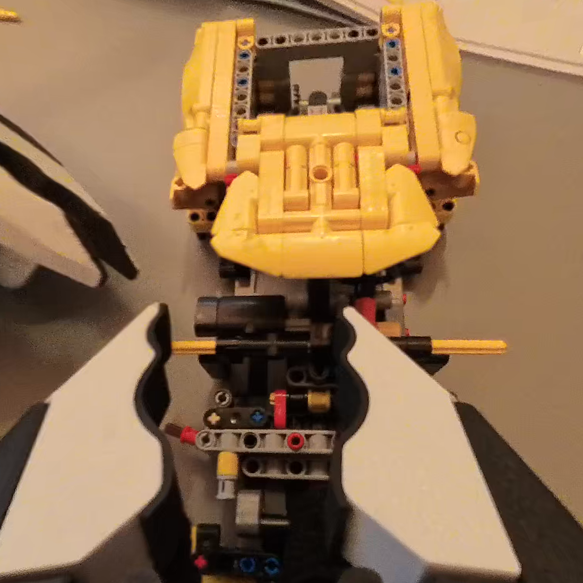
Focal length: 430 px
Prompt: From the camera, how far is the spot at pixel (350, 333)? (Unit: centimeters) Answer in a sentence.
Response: The camera sees the spot at pixel (350, 333) at a depth of 12 cm.

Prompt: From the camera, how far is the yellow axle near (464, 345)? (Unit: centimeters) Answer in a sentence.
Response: The camera sees the yellow axle near (464, 345) at a depth of 15 cm.

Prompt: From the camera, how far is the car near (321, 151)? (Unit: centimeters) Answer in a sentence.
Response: The camera sees the car near (321, 151) at a depth of 15 cm.

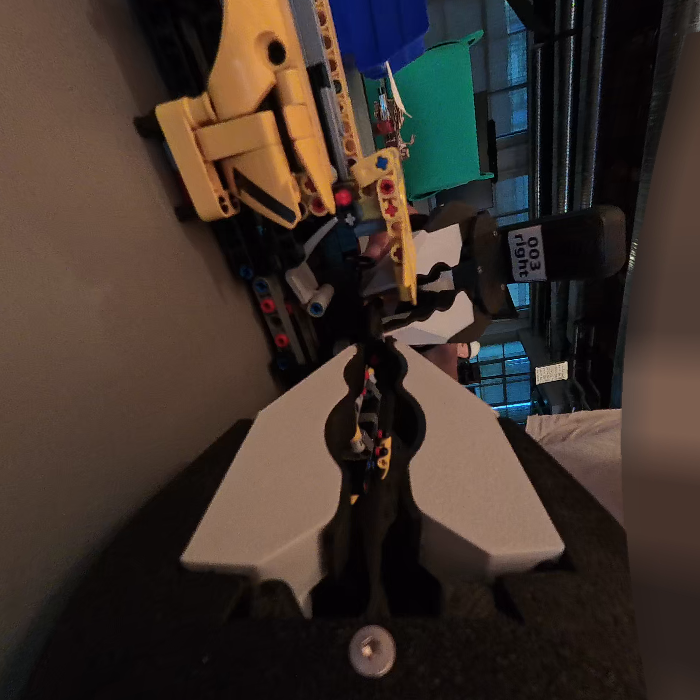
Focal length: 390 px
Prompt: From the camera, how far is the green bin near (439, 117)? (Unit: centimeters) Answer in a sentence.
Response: The camera sees the green bin near (439, 117) at a depth of 127 cm.

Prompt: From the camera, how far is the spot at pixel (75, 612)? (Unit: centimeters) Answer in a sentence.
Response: The camera sees the spot at pixel (75, 612) at a depth of 6 cm.

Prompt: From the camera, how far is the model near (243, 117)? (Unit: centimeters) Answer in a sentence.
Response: The camera sees the model near (243, 117) at a depth of 12 cm.

